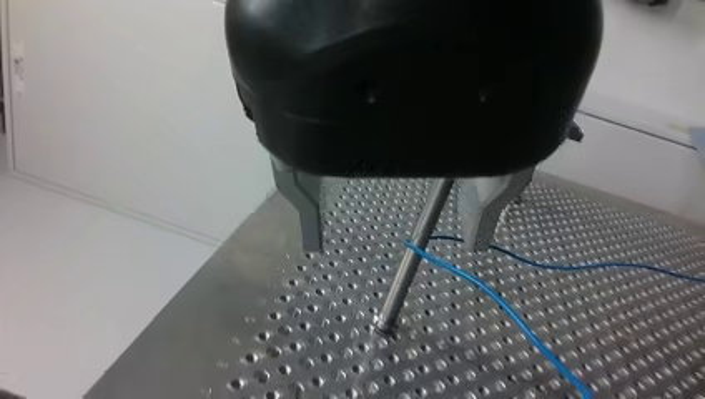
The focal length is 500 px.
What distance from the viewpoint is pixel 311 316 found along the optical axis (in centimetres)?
33.4

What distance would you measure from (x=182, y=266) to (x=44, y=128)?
0.575m

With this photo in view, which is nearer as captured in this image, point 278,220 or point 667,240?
point 278,220

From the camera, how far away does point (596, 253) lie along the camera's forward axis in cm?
55.4

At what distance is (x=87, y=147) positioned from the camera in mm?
1443

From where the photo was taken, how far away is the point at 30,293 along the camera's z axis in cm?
116.3

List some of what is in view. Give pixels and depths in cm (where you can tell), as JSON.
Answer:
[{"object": "upright steel post", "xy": [409, 266], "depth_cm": 31.7}, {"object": "perforated table", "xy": [333, 349], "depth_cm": 31.4}, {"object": "thin blue cable", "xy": [491, 293]}]

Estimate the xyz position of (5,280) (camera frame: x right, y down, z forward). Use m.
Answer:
(-0.822, 0.151, 1.178)

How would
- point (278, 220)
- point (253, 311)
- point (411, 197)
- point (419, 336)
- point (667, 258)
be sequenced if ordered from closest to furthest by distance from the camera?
point (253, 311), point (419, 336), point (278, 220), point (411, 197), point (667, 258)

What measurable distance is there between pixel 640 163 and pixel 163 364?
116.2 centimetres

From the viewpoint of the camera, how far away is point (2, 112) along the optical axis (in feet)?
5.444

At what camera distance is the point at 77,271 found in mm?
1261

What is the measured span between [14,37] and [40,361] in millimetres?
883

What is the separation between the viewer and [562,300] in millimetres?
445

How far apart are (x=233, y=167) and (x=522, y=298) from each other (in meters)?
1.072

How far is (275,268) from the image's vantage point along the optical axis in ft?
1.211

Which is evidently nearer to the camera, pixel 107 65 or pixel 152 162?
pixel 107 65

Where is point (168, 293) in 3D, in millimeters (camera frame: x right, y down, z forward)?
(-479, 197, 1281)
